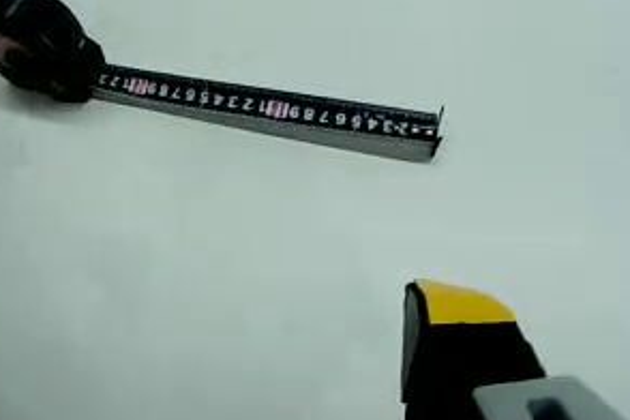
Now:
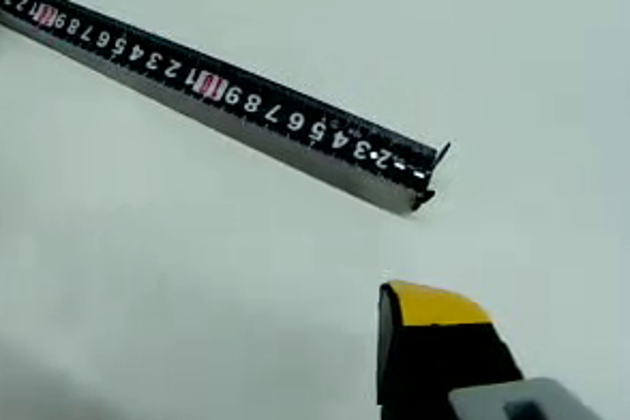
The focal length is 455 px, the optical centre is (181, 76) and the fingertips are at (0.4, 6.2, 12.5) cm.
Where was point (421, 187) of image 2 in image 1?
[433, 138]
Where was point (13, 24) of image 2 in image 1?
[111, 97]
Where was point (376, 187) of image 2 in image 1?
[401, 147]
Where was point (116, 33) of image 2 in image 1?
[200, 88]
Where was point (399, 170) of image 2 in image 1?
[415, 132]
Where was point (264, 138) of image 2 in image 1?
[321, 134]
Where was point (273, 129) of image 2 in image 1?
[326, 127]
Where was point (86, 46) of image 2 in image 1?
[178, 102]
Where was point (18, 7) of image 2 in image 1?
[112, 84]
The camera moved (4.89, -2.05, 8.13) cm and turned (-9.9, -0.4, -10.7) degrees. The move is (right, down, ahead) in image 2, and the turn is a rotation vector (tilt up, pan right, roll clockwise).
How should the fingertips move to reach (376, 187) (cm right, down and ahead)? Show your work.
Match in image 1: (401, 147)
Lens distortion: too large to triangulate
Depth by eye ≈ 16.8 cm
Right of the camera ≈ 7.8 cm
Down from the camera ≈ 4.5 cm
Offset = (right, down, depth) − fingertips = (7.8, 4.5, 16.8) − (0.4, 6.2, 12.5) = (7.4, -1.7, 4.3) cm
Between the fingers? no
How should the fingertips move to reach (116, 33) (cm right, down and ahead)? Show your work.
Match in image 1: (200, 88)
Lens distortion: small
Corrected for the turn = (200, 88) rotated by (9.9, 0.4, 10.7) degrees = (208, 13)
Parallax in x = 208 − 116 = 92 px
Pixels from centre = 208 − 181 = 27 px
Depth = (focal length × move right − pixels from centre × move ahead) ÷ parallax = (455 × 4.89 − 27 × 8.13) ÷ 92 = (2224.95 − 219.51) ÷ 92 = 2005.44 ÷ 92 = 21.8 cm
Right of the camera = (x − centre x) × depth ÷ focal length = (116 − 181) × 21.8 ÷ 455 = -3.1 cm
Down from the camera = (y − centre y) × depth ÷ focal length = (33 − 76) × 21.8 ÷ 455 = -2.1 cm
Offset = (right, down, depth) − fingertips = (-3.1, -2.1, 21.8) − (0.4, 6.2, 12.5) = (-3.5, -8.3, 9.3) cm
Between the fingers? no
